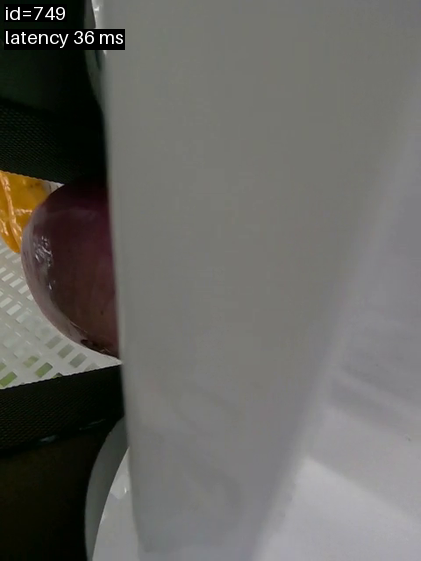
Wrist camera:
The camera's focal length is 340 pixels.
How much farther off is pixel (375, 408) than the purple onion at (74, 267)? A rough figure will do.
Roughly 41 mm farther from the camera.
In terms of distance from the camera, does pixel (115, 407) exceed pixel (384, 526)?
No
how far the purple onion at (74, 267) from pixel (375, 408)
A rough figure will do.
roughly 120 mm
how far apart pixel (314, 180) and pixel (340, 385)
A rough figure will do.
Somewhere around 81 mm.
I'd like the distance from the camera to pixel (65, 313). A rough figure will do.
Roughly 93 mm.
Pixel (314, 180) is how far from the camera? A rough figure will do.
109 mm from the camera.
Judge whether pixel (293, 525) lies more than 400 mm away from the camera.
No
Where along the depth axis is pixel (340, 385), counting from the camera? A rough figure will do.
Approximately 136 mm.
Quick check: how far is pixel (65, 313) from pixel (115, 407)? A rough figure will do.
It comes to 29 mm.
